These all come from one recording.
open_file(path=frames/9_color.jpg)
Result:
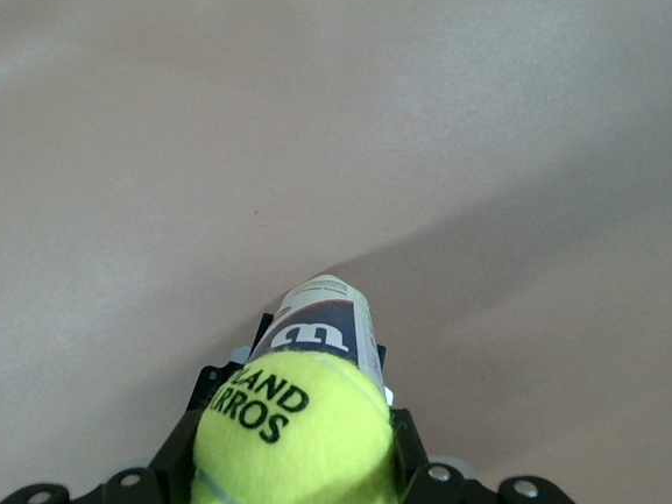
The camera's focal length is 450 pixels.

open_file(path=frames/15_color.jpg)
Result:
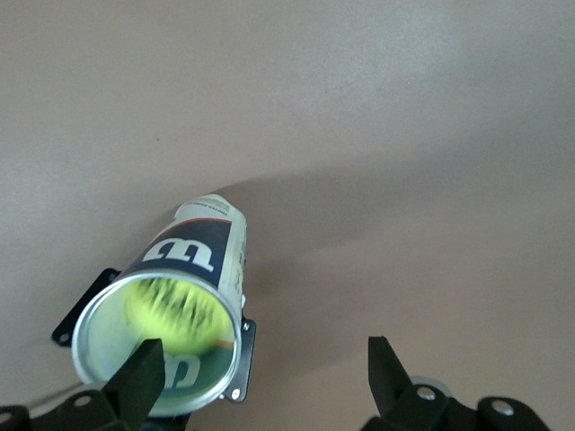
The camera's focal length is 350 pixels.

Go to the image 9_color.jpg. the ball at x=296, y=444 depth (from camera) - 11.4 cm
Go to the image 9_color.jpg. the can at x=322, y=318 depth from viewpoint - 22.1 cm
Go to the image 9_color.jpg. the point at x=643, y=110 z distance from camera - 36.2 cm
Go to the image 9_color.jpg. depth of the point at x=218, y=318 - 38.2 cm
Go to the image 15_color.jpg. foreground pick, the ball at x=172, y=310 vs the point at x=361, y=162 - the ball at x=172, y=310
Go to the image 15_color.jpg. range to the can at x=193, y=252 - 18.0 cm
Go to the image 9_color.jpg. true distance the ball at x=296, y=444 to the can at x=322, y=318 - 10.8 cm
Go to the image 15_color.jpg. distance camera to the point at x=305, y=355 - 39.7 cm
